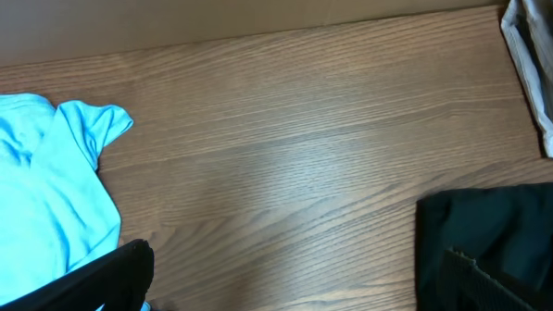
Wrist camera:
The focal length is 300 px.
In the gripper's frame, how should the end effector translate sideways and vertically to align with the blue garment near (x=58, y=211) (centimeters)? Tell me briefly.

Go 28.6 cm to the left and 15.0 cm down.

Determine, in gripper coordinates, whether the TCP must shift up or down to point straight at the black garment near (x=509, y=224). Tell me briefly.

Move down.

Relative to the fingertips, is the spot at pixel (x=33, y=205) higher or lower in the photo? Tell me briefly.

In the photo, the spot at pixel (x=33, y=205) appears higher than the fingertips.

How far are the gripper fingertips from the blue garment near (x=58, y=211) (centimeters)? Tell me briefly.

38.8 cm, roughly.

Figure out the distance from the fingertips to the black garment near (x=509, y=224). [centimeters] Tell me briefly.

It's 43.9 cm.

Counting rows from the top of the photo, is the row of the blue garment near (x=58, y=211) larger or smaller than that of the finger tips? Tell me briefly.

The row number is smaller for the blue garment near (x=58, y=211).

